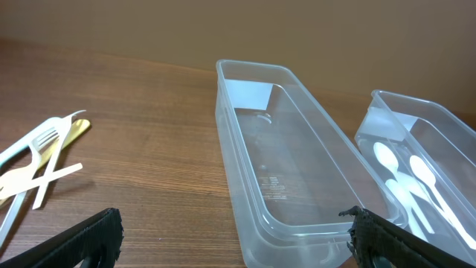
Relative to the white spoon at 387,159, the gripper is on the left.
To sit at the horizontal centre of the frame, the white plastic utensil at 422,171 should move left.
